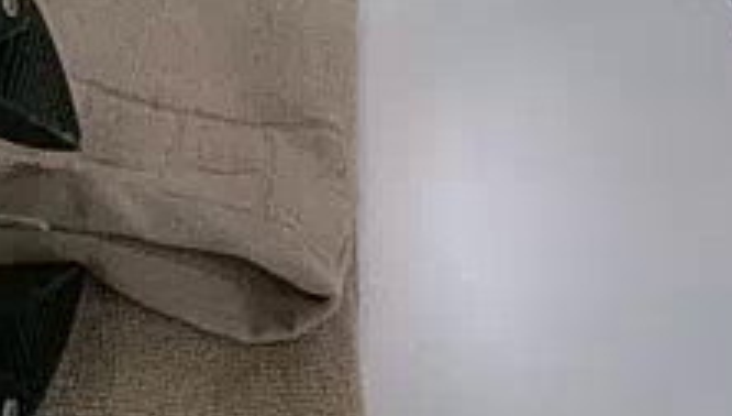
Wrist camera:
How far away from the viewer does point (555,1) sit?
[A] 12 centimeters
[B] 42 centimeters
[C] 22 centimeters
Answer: [B]
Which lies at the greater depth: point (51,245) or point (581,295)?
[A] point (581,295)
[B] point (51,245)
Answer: [A]
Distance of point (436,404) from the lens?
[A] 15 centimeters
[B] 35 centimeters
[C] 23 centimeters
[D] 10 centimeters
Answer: [C]
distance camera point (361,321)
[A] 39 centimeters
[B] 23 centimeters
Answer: [B]
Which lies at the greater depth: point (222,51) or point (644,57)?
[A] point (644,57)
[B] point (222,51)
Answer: [A]
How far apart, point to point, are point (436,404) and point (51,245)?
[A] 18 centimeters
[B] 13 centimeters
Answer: [B]
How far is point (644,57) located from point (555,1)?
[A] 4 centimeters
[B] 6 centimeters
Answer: [B]
